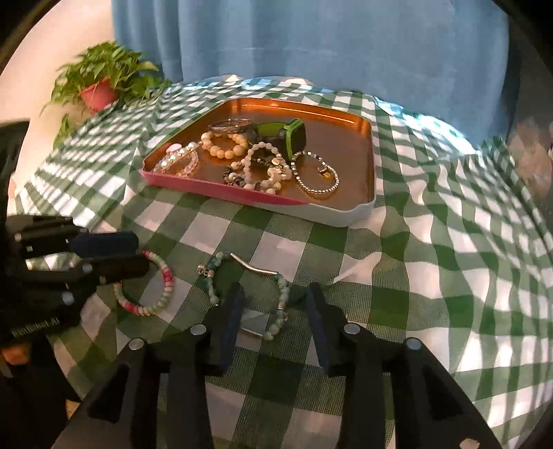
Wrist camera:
Which one is farther, camera-wise: pixel (126,306) or pixel (420,202)?
pixel (420,202)
What's the camera's distance to pixel (420,281) (m)?
0.122 metres
Seen from the camera, which is farther off, pixel (326,65) or pixel (219,83)?
pixel (219,83)
Depth to pixel (295,175), please. Report lengths in m.
0.194 metres
